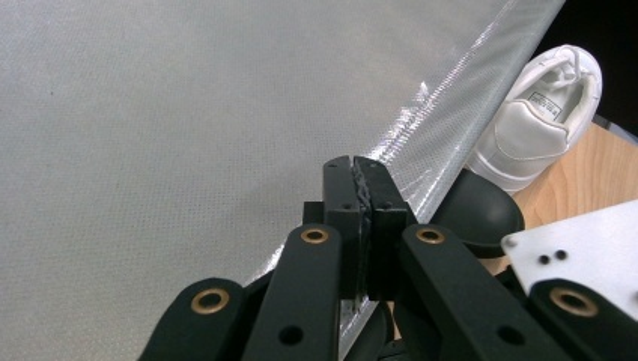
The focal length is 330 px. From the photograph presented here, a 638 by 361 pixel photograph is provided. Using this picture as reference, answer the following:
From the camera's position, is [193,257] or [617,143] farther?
[617,143]

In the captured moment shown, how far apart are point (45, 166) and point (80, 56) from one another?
74 millimetres

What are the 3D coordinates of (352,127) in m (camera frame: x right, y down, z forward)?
(0.021, -0.034, 0.205)

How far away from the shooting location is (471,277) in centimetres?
6.2

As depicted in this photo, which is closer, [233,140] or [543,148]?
[233,140]

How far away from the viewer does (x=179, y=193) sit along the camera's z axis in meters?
0.171

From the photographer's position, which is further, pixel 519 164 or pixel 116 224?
pixel 519 164

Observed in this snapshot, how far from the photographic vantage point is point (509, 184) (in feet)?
1.090

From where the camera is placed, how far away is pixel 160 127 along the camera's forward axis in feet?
0.607

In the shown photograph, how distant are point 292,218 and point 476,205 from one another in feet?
0.681

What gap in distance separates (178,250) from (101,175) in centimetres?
5.8

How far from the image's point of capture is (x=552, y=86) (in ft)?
1.182

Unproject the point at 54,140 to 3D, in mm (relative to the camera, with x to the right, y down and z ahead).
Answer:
(-140, -21, 172)

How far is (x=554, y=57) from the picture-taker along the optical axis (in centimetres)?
34.4

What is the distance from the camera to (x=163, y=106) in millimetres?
191

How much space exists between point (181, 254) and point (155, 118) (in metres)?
0.082

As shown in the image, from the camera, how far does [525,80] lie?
34.0 cm

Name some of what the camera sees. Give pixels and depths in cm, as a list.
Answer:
- white sneaker [542, 121]: 28.4 cm
